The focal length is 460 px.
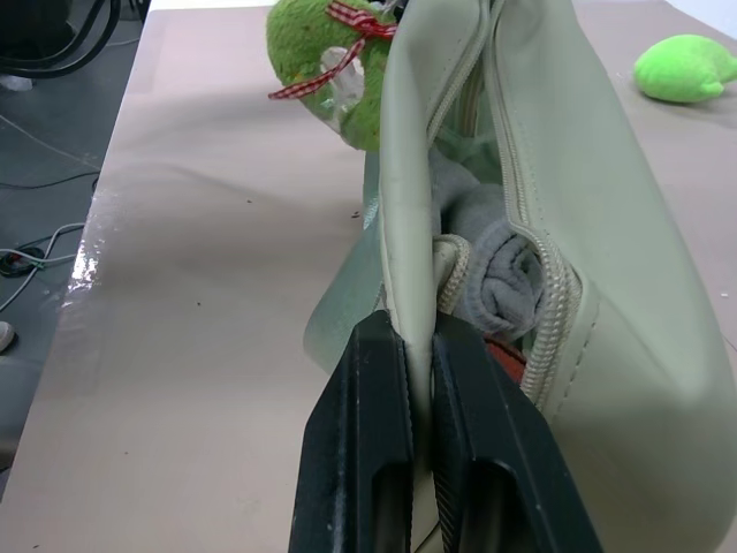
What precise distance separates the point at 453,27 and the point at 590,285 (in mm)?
79

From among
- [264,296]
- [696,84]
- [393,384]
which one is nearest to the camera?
[393,384]

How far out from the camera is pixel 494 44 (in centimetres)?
12.7

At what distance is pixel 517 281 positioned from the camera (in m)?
0.110

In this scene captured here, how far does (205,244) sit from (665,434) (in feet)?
0.895

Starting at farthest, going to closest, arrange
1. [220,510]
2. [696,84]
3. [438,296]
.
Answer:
[696,84]
[220,510]
[438,296]

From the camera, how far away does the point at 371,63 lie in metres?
0.187

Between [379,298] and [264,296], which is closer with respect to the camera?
[379,298]

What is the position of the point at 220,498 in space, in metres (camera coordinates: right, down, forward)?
(-0.061, 0.094, 0.191)

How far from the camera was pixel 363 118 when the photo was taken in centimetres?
19.9

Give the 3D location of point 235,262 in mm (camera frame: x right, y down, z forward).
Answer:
(-81, -9, 287)

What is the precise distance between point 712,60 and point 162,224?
52.7 cm

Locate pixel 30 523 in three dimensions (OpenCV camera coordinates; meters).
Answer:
(-0.137, 0.102, 0.184)

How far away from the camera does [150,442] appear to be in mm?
207

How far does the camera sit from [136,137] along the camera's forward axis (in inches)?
15.18

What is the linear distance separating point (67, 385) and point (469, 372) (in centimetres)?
23.2

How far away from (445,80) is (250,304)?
181 mm

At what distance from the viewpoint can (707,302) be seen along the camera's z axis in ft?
0.303

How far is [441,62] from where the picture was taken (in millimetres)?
119

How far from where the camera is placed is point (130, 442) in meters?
0.207

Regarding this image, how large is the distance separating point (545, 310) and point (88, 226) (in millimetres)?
318

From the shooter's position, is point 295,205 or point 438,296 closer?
point 438,296

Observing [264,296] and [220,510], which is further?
[264,296]
